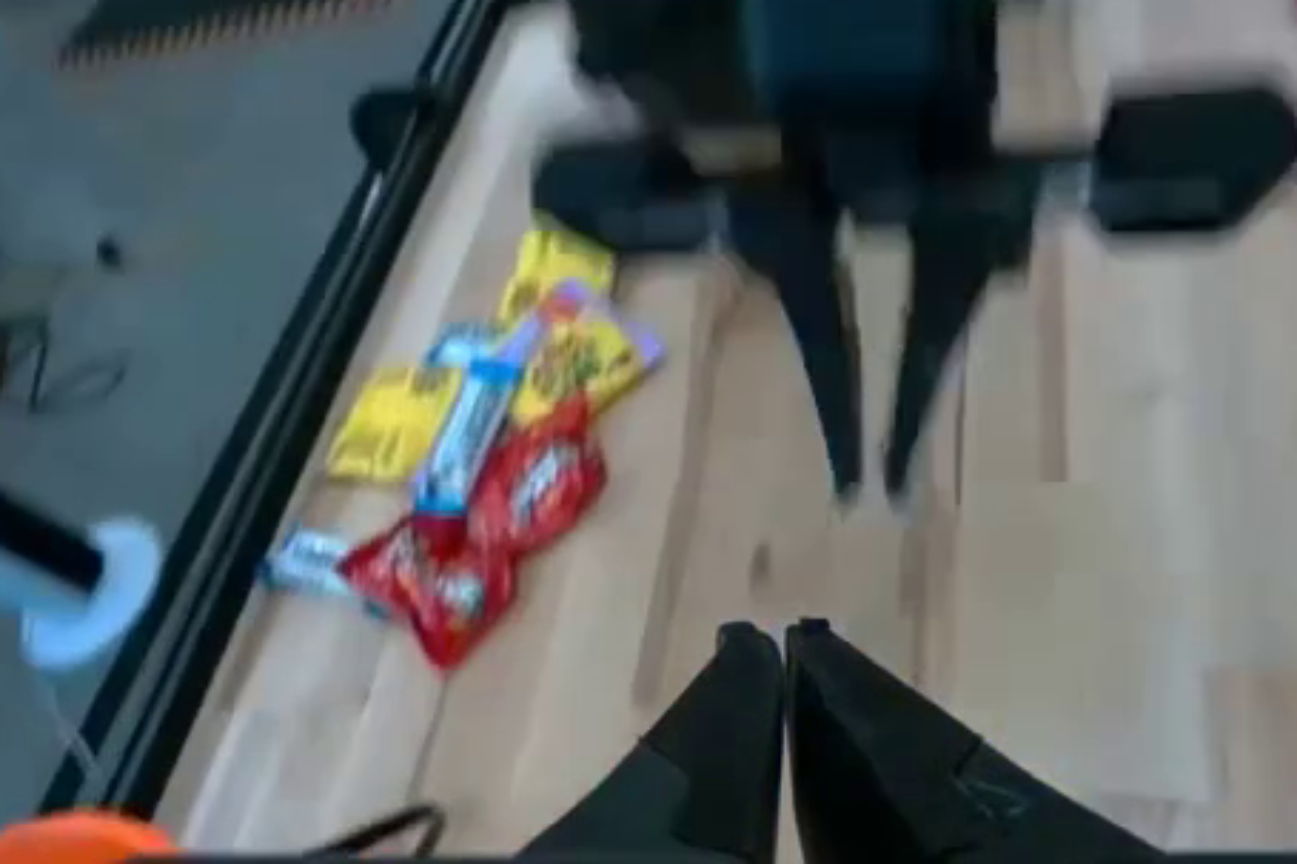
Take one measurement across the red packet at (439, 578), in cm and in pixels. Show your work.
True size ≈ 6.7 cm
Endpoints: (389, 531), (491, 627)
Size in pixels = sqrt((491 - 389)^2 + (627 - 531)^2) = 140 px
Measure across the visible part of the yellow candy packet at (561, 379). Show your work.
True size ≈ 7.6 cm
Endpoints: (528, 424), (614, 311)
Size in pixels = sqrt((614 - 528)^2 + (424 - 311)^2) = 142 px
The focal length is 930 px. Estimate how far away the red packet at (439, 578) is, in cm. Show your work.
Distance from the camera = focal length * true size / size in pixels = 930 * 6.7 / 140 = 44.5 cm
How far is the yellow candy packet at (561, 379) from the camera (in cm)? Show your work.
Distance from the camera = focal length * true size / size in pixels = 930 * 7.6 / 142 = 49.8 cm
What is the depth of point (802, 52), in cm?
20.8
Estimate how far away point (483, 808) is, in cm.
38.6
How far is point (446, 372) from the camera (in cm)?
51.6
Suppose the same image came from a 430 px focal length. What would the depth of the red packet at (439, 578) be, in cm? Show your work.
Distance from the camera = focal length * true size / size in pixels = 430 * 6.7 / 140 = 20.6 cm
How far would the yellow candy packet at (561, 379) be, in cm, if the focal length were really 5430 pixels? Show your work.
Distance from the camera = focal length * true size / size in pixels = 5430 * 7.6 / 142 = 290.6 cm
